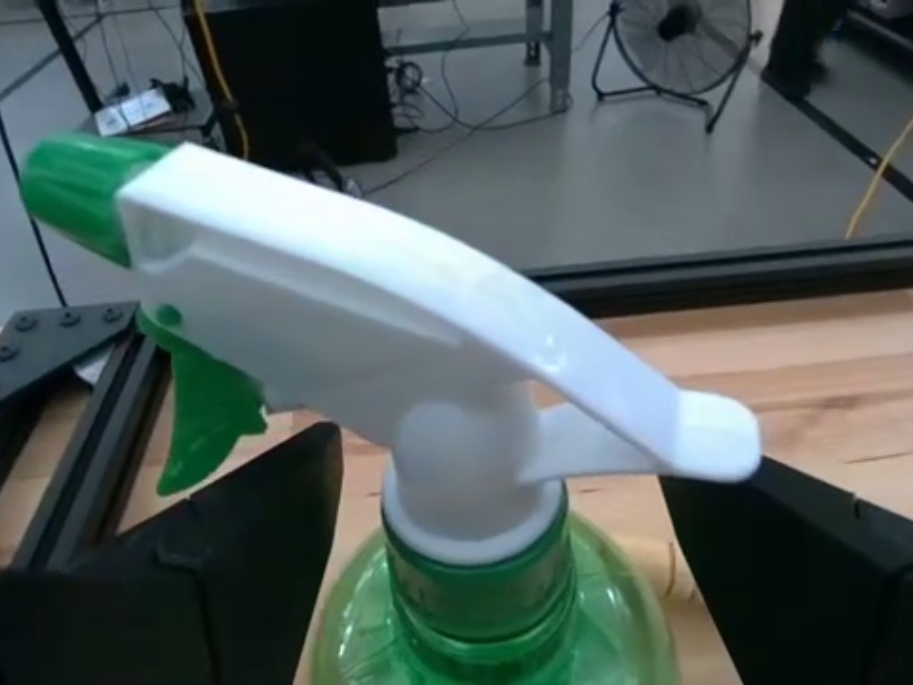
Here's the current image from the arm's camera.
### I want to touch the green nozzle cap at pixel (78, 170). How should I move, in my own frame? Answer in a sentence.
The three-part move needed to put the fingertips on the green nozzle cap at pixel (78, 170) is 5.4 centimeters left, 5.0 centimeters up and 2.1 centimeters back.

### For a straight-on approach to the green spray bottle at pixel (324, 307), what lateral and vertical repositioning does the gripper need first? Answer in a sentence.
Pointing the fingers straight at the green spray bottle at pixel (324, 307) calls for a shift of 2.4 centimeters left and 3.6 centimeters up.

